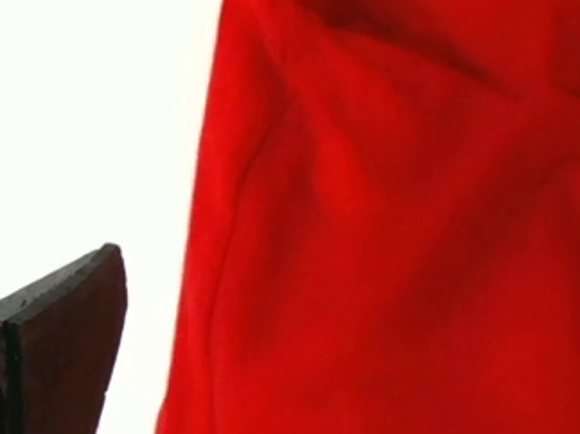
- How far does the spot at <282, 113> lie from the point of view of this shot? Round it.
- The spot at <282, 113> sits about 24 cm away.
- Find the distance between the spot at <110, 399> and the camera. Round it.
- I'd say 28 cm.
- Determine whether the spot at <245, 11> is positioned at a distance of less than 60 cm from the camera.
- Yes.
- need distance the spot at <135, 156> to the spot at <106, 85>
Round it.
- Roughly 3 cm.
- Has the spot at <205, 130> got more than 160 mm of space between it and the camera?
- Yes.
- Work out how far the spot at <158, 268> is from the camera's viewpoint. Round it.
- The camera is 27 cm from the spot at <158, 268>.
